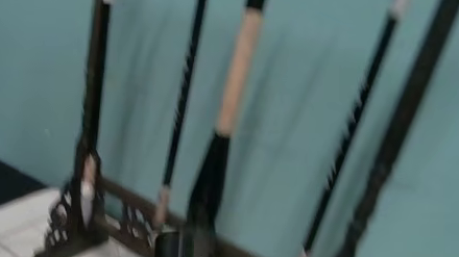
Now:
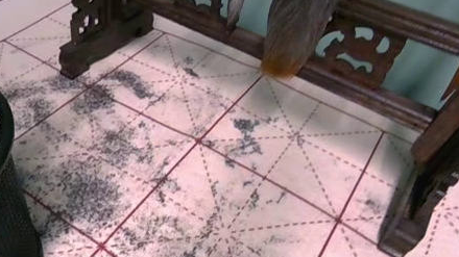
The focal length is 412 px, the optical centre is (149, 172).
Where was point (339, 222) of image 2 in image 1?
out of view
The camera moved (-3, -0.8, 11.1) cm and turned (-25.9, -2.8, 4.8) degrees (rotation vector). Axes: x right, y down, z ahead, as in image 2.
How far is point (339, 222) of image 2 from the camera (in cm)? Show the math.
Match in image 1: out of view, so can't triangulate
Estimated depth: about 24.4 cm
